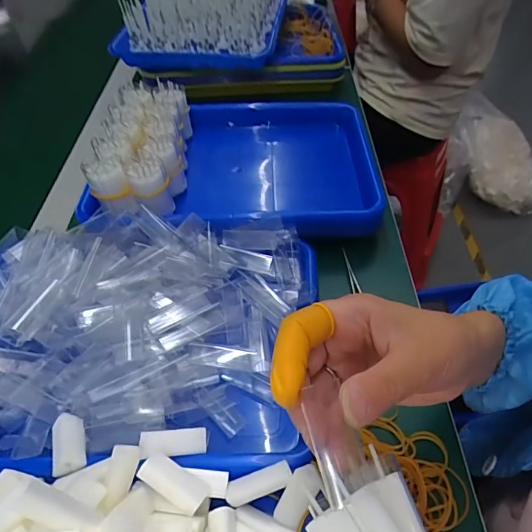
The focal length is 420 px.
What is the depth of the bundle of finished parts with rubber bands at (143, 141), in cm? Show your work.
Opposite edges: (159, 82), (160, 216)
True size ≈ 15.9 cm
Size in the image = √((160 - 159)² + (216 - 82)²) = 134 px
Depth = focal length · true size / size in the image = 420 · 15.9 / 134 = 49.8 cm
